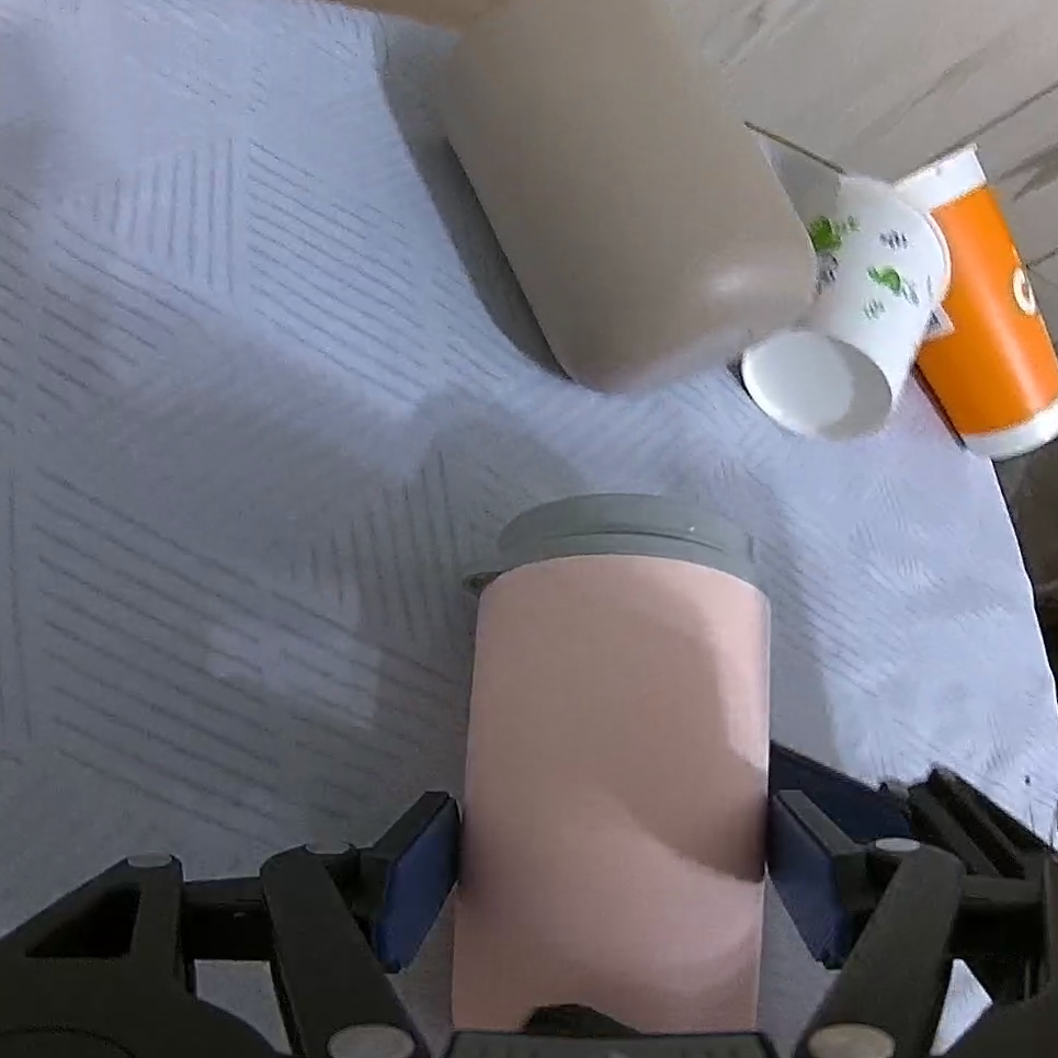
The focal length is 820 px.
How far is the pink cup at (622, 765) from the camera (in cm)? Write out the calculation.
Physical size ≈ 5.2 cm
Edges: (467, 760), (766, 770)
Size in the image = √((766 − 467)² + (770 − 760)²) = 299 px
Distance = focal length × physical size ÷ size in the image = 820 × 5.2 ÷ 299 = 14.3 cm
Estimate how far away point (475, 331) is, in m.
0.207
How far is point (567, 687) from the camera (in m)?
0.134
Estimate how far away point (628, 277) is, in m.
0.176
